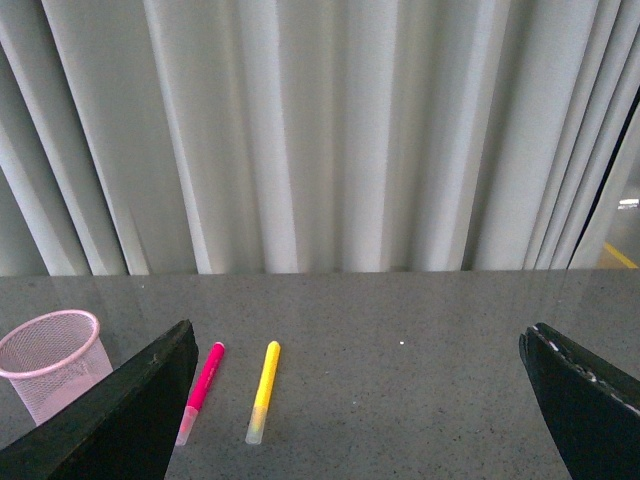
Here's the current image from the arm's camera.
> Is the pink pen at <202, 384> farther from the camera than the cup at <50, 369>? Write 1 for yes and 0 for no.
1
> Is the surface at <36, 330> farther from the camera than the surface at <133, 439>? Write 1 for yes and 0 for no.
1
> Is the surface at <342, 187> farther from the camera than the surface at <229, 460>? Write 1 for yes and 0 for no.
1
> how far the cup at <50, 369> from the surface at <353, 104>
475 millimetres
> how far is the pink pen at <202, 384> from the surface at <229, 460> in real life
96 millimetres
